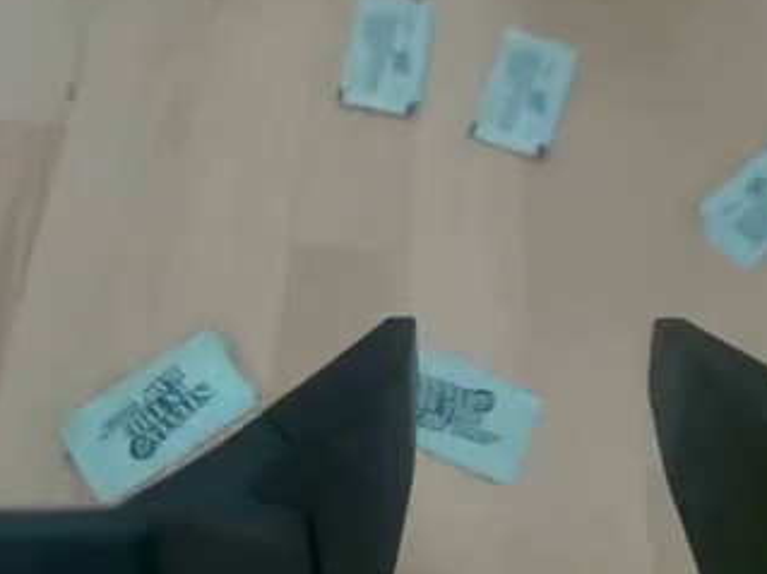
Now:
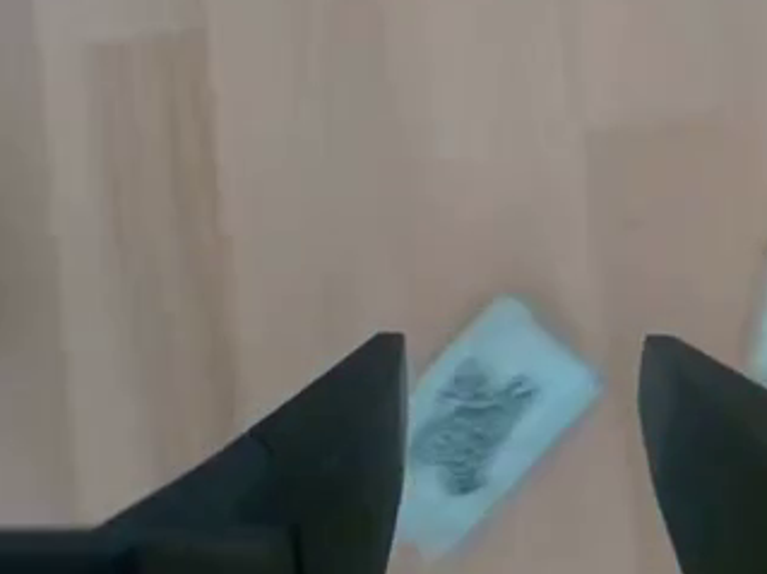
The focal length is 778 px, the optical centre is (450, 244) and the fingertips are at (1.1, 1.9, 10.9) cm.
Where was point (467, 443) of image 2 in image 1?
[157, 424]
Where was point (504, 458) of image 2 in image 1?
[177, 439]
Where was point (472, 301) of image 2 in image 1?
[186, 332]
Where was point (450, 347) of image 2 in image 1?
[162, 356]
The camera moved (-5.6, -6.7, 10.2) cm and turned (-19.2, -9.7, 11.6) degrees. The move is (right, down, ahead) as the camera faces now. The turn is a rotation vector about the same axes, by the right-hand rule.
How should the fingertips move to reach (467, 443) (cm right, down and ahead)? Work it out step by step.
Same point in image 1: (157, 424)
Lens distortion: small
With the camera's turn undone = (157, 424) rotated by (19.2, 9.7, -11.6) degrees = (319, 197)
Shift in y = 197 - 443 = -246 px
Pixels from centre = 197 - 244 = -47 px
Depth = (focal length × move down - pixels from centre × move ahead) / shift = (778 × (-6.7) - (-47) × 10.2) / (-246) = (-5212.6 - (-479.4)) / (-246) = -4733.2 / (-246) = 19.2 cm
Right of the camera = (x - centre x) × depth / focal length = (467 - 450) × 19.2 / 778 = 0.4 cm
Down from the camera = (y - centre y) × depth / focal length = (443 - 244) × 19.2 / 778 = 4.9 cm
From the fingertips = (right, down, depth) - fingertips = (0.4, 4.9, 19.2) - (1.1, 1.9, 10.9) = (-0.7, 3.0, 8.3) cm
Between the fingers? no
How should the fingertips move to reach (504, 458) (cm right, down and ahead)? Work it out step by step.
Same point in image 1: (177, 439)
Lens distortion: small
With the camera's turn undone = (177, 439) rotated by (19.2, 9.7, -11.6) degrees = (340, 207)
Shift in y = 207 - 458 = -251 px
Pixels from centre = 207 - 244 = -37 px
Depth = (focal length × move down - pixels from centre × move ahead) / shift = (778 × (-6.7) - (-37) × 10.2) / (-251) = (-5212.6 - (-377.4)) / (-251) = -4835.2 / (-251) = 19.3 cm
Right of the camera = (x - centre x) × depth / focal length = (504 - 450) × 19.3 / 778 = 1.3 cm
Down from the camera = (y - centre y) × depth / focal length = (458 - 244) × 19.3 / 778 = 5.3 cm
From the fingertips = (right, down, depth) - fingertips = (1.3, 5.3, 19.3) - (1.1, 1.9, 10.9) = (0.2, 3.4, 8.4) cm
Between the fingers? no
